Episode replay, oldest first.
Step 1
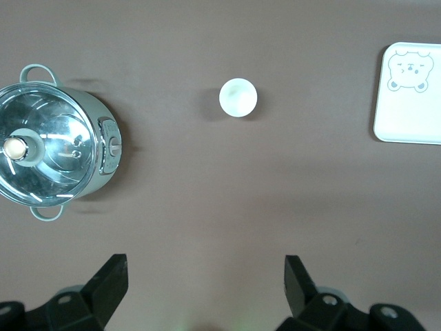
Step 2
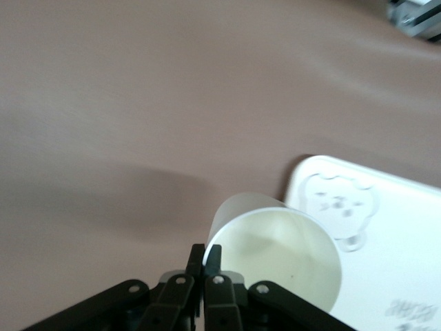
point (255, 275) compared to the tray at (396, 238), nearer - Point (255, 275)
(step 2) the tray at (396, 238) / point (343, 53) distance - 9.3 inches
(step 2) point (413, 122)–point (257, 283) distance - 12.8 inches
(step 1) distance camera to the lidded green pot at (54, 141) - 23.0 inches
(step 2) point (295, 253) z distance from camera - 7.5 inches
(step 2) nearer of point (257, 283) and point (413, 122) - Point (257, 283)
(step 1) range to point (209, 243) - 26.5 inches
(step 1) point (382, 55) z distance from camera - 23.7 inches
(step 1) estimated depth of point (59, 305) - 4.0 inches
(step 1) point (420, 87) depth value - 23.9 inches
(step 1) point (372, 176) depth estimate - 25.3 inches
